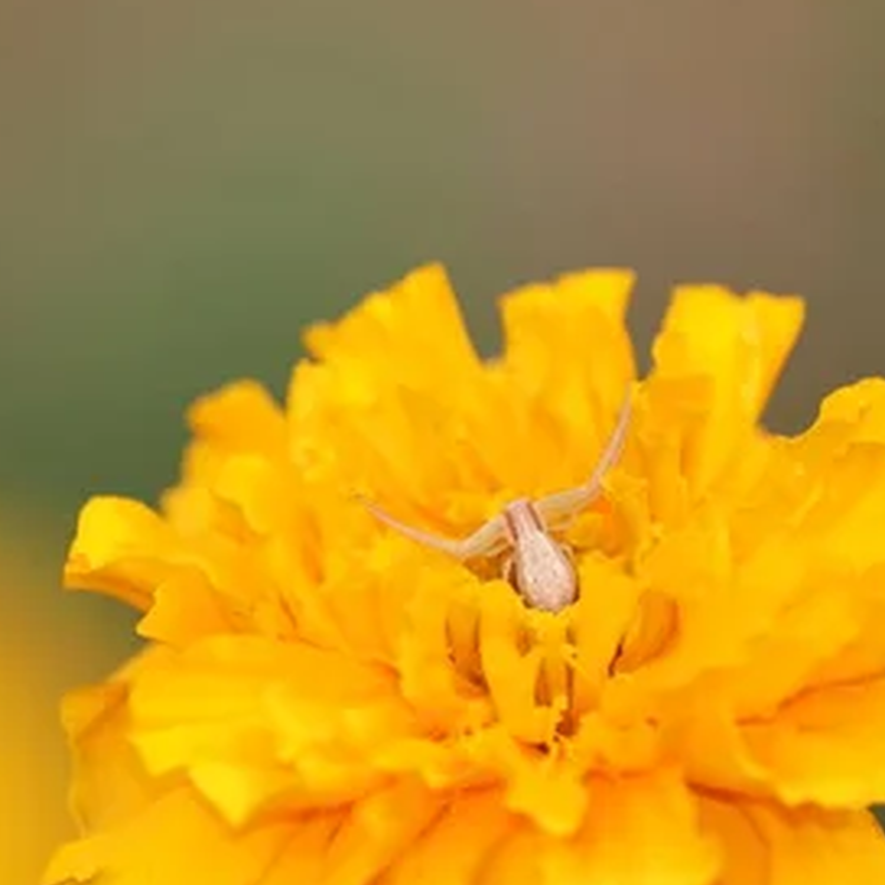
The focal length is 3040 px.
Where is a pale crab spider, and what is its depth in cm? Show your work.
Location: (528, 531)
Edges: (460, 561), (623, 447)
Size in the image = √((623 − 460)² + (561 − 447)²) = 199 px
Physical size ≈ 1.0 cm
Distance from the camera = focal length × physical size / size in the image = 3040 × 1.0 / 199 = 15.3 cm
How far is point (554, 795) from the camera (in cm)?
14.4
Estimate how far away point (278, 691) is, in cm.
14.8
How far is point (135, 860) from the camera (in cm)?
15.0
